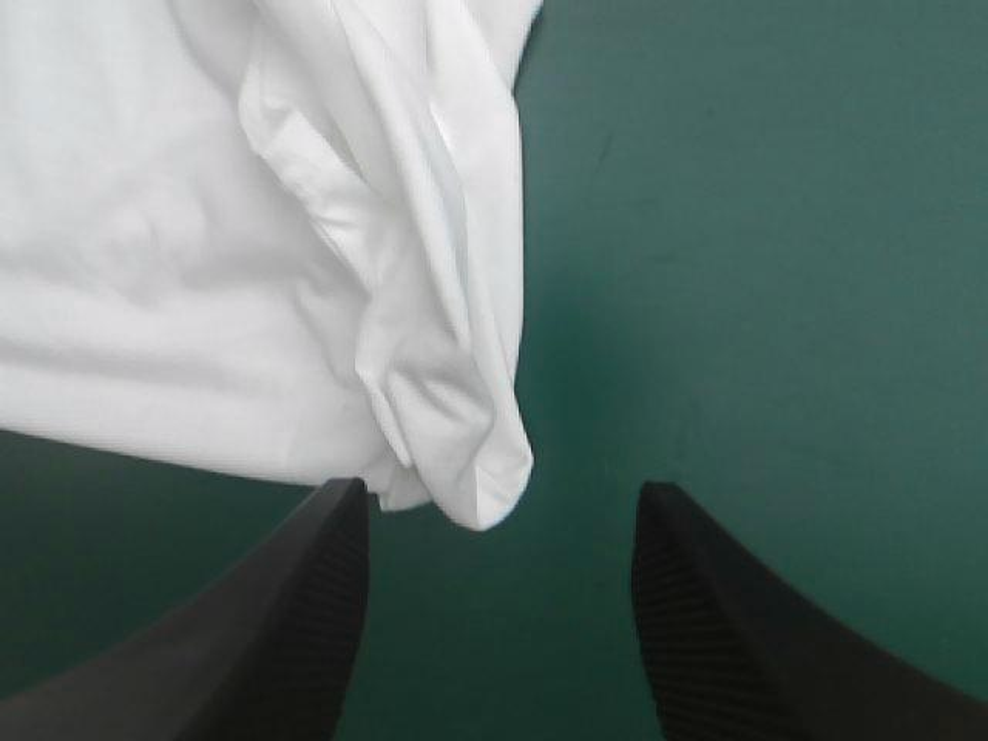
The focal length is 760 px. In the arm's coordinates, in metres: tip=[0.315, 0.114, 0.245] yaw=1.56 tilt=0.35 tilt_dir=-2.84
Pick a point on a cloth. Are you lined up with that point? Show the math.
Cloth: at (263, 196)
Spot straight below the gripper: (542, 413)
Error right in the picture ≈ -0.101 m
Error up in the picture ≈ 0.076 m
Picture right, in the arm's axes = (cos(yaw), sin(yaw)) = (cos(1.56), sin(1.56)) = (0.011, 1.000)
Picture up, in the arm's axes = (-sin(yaw), cos(yaw)) = (-1.000, 0.011)
Move = error right · picture right + error up · picture up = -0.101 · (0.011, 1.000) + 0.076 · (-1.000, 0.011) = (-0.077, -0.100) m
Goal = tip + move = (0.315, 0.114) + (-0.077, -0.100) = (0.238, 0.014) m
Distance to move = √((-0.077)² + (-0.100)²) = 0.126 m
Lined up (within 0.02 m)? 0.126 ≥ 0.02, so no
